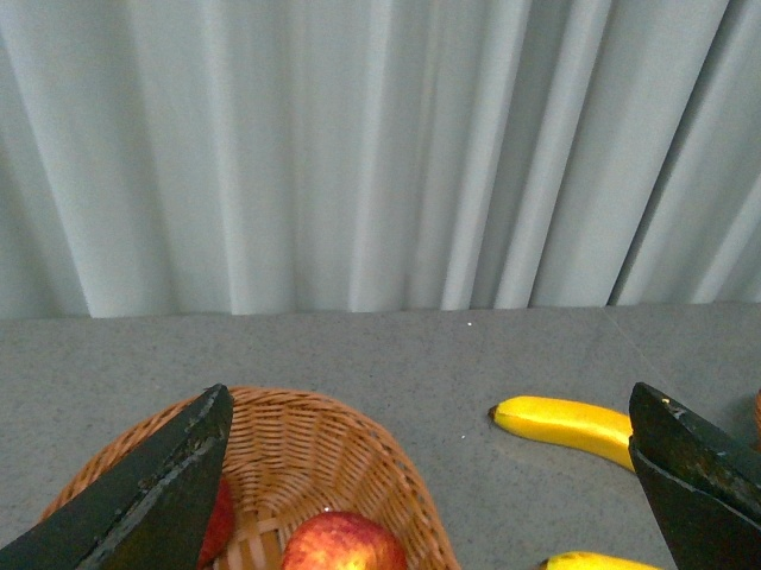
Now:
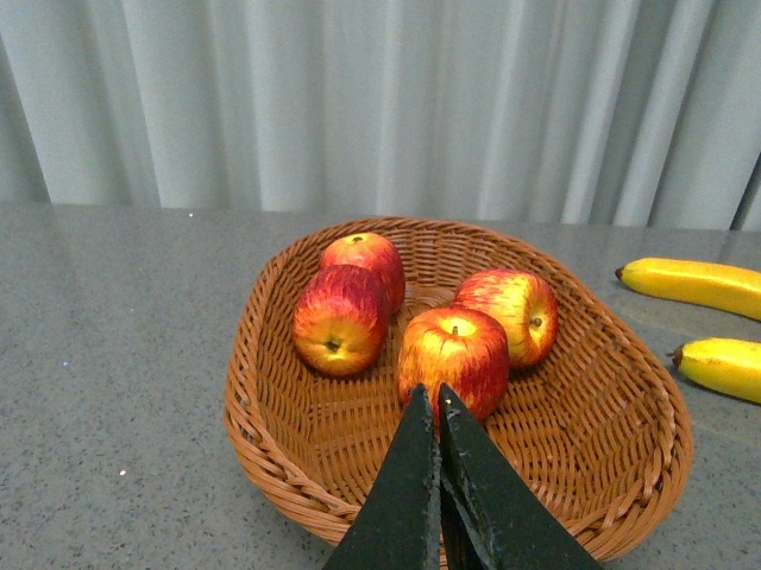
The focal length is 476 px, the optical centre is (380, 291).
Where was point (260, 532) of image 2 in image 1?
out of view
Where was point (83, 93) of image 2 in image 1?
out of view
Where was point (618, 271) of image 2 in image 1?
[491, 411]
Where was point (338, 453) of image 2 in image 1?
out of view
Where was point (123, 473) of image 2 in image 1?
out of view
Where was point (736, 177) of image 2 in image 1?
[612, 260]
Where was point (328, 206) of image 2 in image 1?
[178, 298]
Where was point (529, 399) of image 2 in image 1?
out of view
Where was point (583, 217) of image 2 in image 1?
[464, 298]
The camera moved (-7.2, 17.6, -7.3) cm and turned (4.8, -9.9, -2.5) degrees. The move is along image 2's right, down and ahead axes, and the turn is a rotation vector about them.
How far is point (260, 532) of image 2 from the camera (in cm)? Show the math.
In image 1: out of view, so can't triangulate
Depth ≈ 23.8 cm
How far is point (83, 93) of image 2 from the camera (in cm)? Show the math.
In image 1: out of view, so can't triangulate
Depth ≈ 60.9 cm
